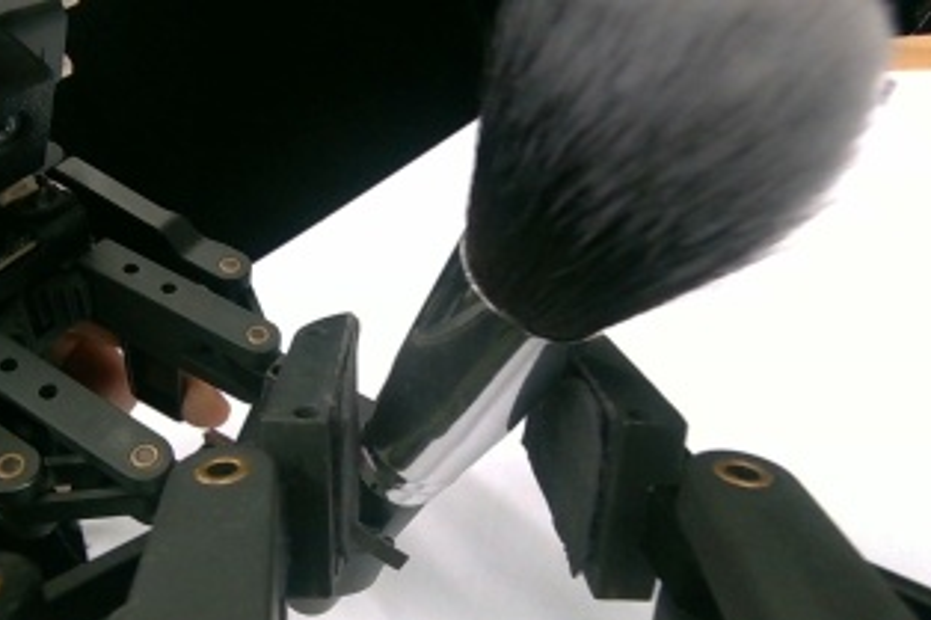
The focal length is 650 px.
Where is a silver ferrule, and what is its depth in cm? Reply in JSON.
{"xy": [475, 369], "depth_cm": 8.8}
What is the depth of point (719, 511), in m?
0.061
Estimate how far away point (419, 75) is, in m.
1.131
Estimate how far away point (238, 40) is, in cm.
96.4
